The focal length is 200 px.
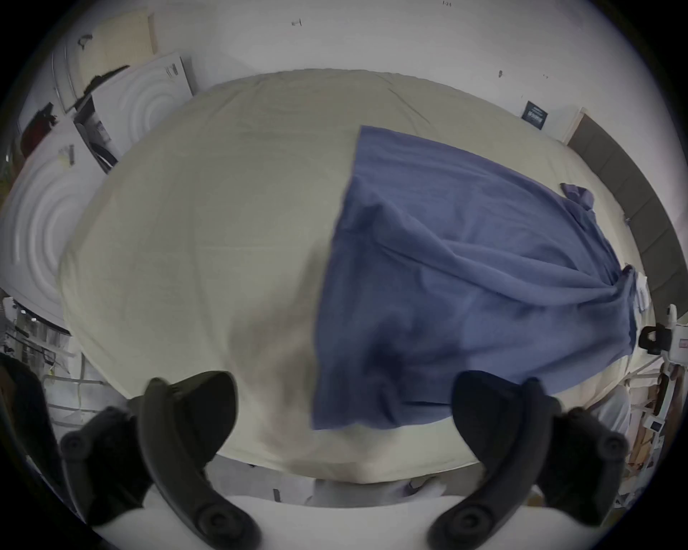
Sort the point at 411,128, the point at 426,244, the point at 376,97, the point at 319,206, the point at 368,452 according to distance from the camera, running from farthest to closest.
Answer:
1. the point at 376,97
2. the point at 411,128
3. the point at 319,206
4. the point at 426,244
5. the point at 368,452

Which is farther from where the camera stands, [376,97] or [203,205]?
[376,97]

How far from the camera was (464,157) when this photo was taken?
227mm

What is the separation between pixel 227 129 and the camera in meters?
0.27

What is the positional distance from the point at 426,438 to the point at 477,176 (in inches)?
11.61

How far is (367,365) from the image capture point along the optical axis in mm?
127

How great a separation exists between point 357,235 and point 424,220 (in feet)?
0.21

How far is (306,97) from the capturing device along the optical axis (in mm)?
322

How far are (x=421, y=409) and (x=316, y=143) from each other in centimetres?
30.2

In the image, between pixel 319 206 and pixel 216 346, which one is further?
pixel 319 206

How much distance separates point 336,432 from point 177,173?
384 mm

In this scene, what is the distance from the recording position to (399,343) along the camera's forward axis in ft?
0.42

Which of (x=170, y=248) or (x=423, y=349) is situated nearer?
(x=423, y=349)

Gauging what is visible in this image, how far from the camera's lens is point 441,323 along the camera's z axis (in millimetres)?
132

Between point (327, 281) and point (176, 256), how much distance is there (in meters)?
0.16

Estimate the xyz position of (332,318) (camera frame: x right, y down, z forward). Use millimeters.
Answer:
(-8, 30, 140)

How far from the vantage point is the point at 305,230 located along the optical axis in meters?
0.17

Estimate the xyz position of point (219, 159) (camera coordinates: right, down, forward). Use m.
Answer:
(-0.176, -0.165, 0.223)

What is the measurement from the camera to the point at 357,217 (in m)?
0.17

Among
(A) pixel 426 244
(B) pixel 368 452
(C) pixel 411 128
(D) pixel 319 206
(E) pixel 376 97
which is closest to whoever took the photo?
(B) pixel 368 452

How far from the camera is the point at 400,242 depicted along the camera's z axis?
0.532 ft

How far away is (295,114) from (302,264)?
11.87 inches

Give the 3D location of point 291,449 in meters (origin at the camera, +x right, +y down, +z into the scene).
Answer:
(-0.037, 0.121, 0.104)
